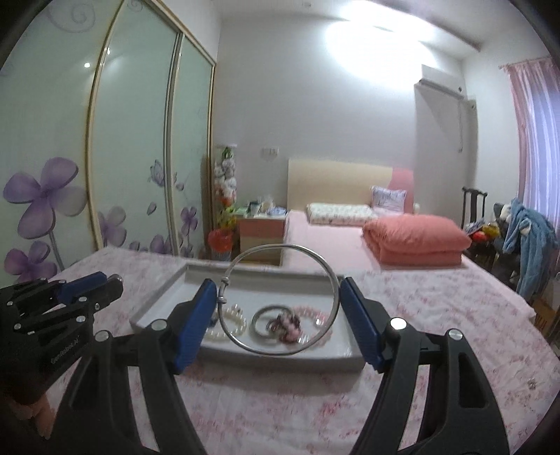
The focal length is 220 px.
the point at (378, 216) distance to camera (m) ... 1.919
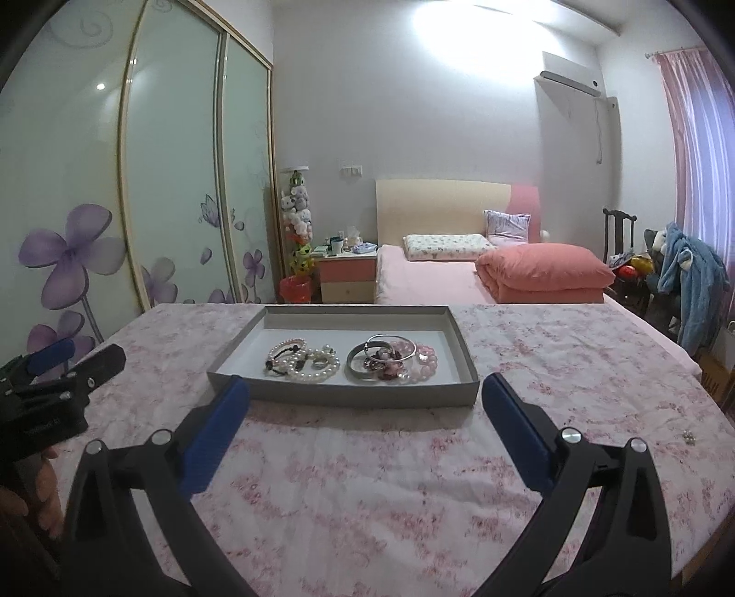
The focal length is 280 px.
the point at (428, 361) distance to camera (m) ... 0.374
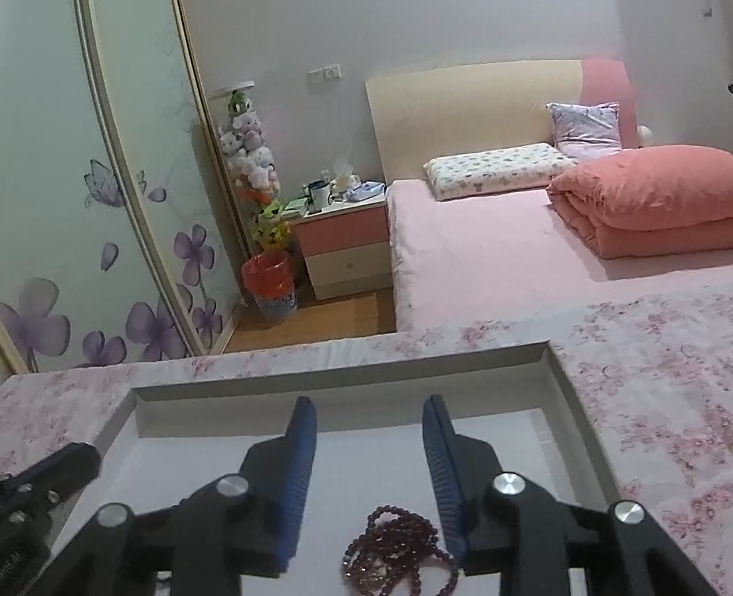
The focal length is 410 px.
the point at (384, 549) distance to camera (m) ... 0.173
